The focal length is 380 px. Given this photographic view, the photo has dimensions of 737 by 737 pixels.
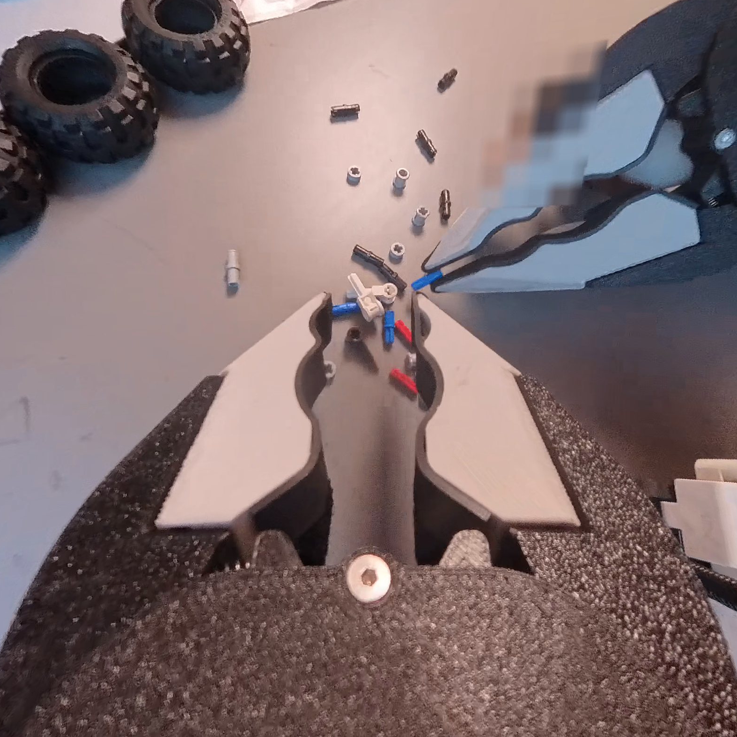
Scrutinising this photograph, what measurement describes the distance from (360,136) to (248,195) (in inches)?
2.87

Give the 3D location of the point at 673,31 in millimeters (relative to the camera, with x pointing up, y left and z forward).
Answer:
(108, -98, 110)

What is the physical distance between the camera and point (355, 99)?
0.20 metres

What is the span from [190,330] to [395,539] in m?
0.12

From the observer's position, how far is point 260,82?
0.20 meters

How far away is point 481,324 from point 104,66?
0.21 meters

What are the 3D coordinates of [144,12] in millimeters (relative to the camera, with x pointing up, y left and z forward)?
(163, 101, 163)

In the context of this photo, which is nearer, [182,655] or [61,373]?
[182,655]

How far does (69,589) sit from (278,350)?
62 millimetres

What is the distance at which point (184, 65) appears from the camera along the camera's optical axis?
0.546ft

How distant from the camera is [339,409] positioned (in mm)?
168

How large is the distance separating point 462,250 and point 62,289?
6.56 inches

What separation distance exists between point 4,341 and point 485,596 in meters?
0.19

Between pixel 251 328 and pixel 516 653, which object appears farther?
pixel 251 328

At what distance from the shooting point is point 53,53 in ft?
0.50

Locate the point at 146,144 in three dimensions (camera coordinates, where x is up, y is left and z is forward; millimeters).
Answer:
(107, 105, 175)

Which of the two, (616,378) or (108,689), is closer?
(108,689)

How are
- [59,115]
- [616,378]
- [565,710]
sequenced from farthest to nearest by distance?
1. [616,378]
2. [59,115]
3. [565,710]

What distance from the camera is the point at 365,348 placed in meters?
0.17

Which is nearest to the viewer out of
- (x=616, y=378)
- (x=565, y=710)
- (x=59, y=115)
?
(x=565, y=710)

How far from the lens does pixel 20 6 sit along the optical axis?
174 millimetres

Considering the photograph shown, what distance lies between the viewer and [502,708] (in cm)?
4.4

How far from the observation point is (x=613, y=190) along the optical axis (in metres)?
0.20
